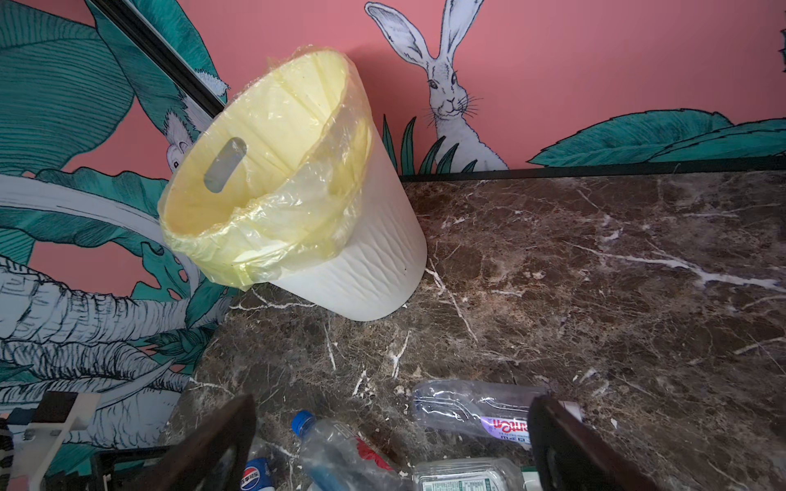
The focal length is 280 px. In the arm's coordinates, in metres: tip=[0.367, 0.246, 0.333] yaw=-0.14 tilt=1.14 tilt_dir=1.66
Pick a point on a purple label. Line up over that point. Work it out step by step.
Purple label: at (503, 428)
Going straight down, the gripper lands at: (500, 447)
Error right in the picture ≈ 0.013 m
Error up in the picture ≈ 0.014 m
Picture right, in the arm's axes = (cos(yaw), sin(yaw)) = (cos(-0.14), sin(-0.14)) = (0.990, -0.140)
Picture up, in the arm's axes = (-sin(yaw), cos(yaw)) = (0.140, 0.990)
Move = error right × picture right + error up × picture up = 0.013 × (0.990, -0.140) + 0.014 × (0.140, 0.990) = (0.015, 0.012) m
New position = tip + move = (0.367, 0.246) + (0.015, 0.012) = (0.382, 0.258) m
Length of the move = √(0.015² + 0.012²) = 0.019 m
Lined up before the move (within 0.02 m)? 0.019 < 0.02, so yes
